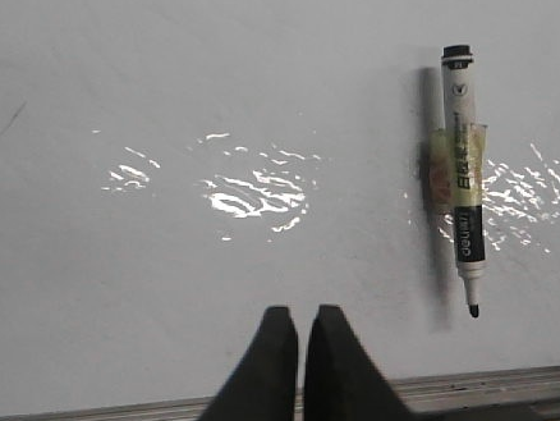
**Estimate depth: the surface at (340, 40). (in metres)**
0.304 metres

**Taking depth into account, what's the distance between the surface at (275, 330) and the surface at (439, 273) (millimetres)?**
250 millimetres

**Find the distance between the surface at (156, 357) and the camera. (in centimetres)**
29.5 centimetres

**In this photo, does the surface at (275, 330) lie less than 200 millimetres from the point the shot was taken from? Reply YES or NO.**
YES

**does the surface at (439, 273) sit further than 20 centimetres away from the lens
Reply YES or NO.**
YES

